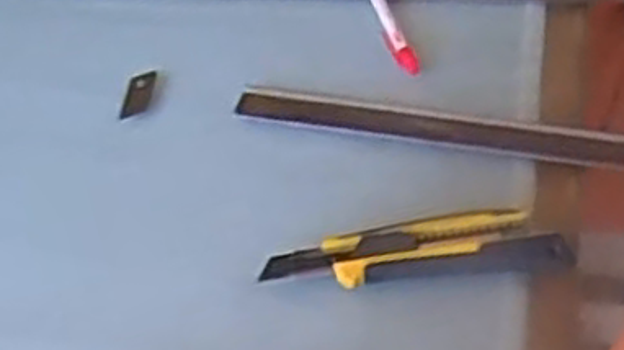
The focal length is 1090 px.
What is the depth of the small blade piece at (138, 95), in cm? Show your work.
Endpoints: (156, 71), (120, 120)
True size: about 3.9 cm
Size in the image = sqrt((156 - 120)^2 + (120 - 71)^2) = 61 px
Depth = focal length * true size / size in the image = 1090 * 3.9 / 61 = 69.7 cm
